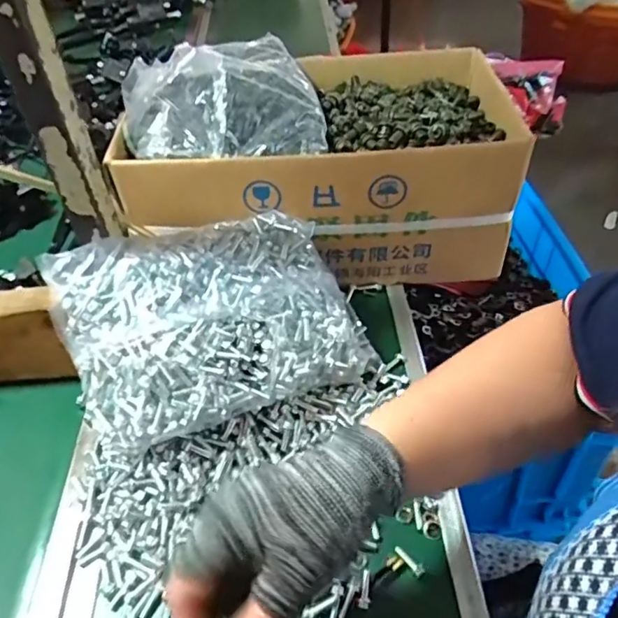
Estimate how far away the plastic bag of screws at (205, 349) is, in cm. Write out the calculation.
Endpoints: (72, 362), (332, 274)
Actual span ≈ 23.7 cm
Span in the image = √((332 − 72)² + (362 − 274)²) = 274 px
Focal length ≈ 550 px
Depth = focal length × actual span ÷ span in the image = 550 × 23.7 ÷ 274 = 47.6 cm
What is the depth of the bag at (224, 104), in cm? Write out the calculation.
Endpoints: (122, 100), (316, 91)
Actual span ≈ 19.3 cm
Span in the image = √((316 − 122)² + (100 − 91)²) = 194 px
Depth = focal length × actual span ÷ span in the image = 550 × 19.3 ÷ 194 = 54.7 cm
